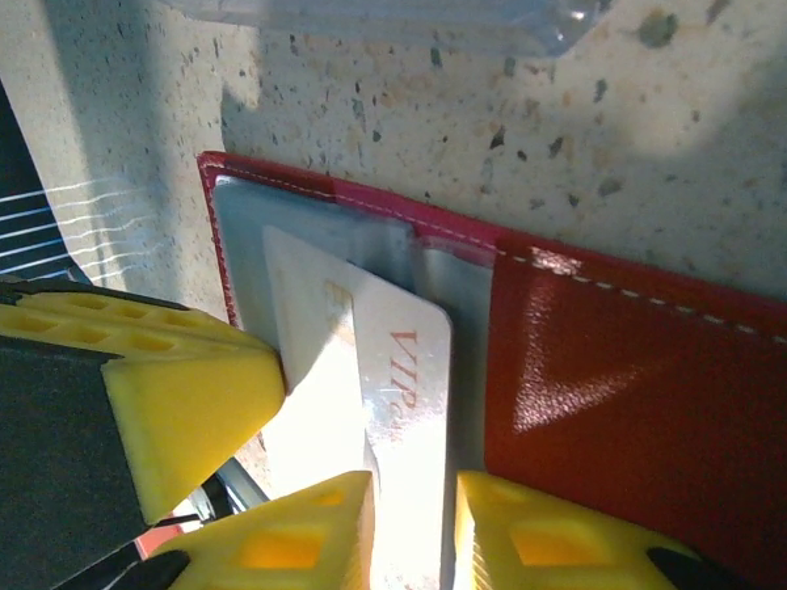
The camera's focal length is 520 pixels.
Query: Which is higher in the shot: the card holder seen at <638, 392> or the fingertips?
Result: The card holder seen at <638, 392>
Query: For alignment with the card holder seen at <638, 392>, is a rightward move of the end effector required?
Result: Yes
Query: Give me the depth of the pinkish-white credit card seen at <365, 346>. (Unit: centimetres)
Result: About 9.4 cm
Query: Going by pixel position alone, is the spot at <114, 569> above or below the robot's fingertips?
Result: Below
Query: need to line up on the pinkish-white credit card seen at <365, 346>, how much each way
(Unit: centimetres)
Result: 0.9 cm to the left, then 2.4 cm up
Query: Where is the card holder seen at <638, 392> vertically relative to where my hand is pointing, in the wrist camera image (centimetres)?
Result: 3.5 cm up
